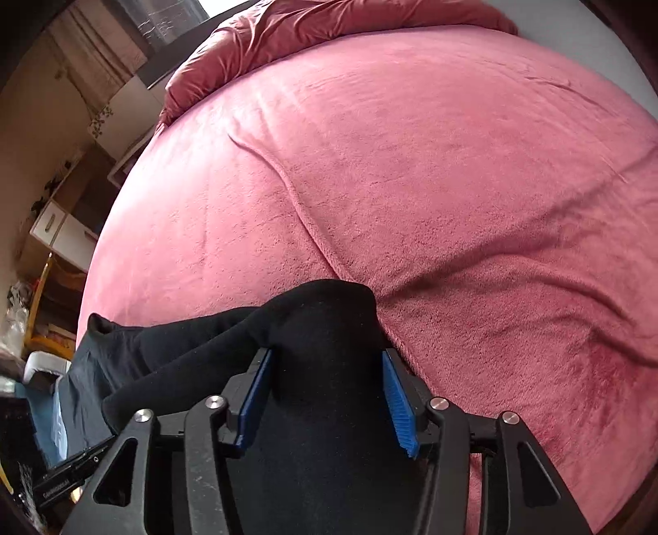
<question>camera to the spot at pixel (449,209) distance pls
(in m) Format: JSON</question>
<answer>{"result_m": 0.157}</answer>
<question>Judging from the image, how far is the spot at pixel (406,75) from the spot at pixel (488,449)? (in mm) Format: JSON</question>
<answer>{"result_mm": 445}</answer>
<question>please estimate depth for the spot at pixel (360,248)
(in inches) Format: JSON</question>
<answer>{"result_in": 6.5}</answer>
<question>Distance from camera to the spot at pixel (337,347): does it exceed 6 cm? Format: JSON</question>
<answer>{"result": true}</answer>
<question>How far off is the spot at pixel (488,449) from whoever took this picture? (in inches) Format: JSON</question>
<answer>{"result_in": 2.2}</answer>
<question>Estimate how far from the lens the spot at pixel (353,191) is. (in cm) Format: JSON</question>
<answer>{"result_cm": 19.1}</answer>
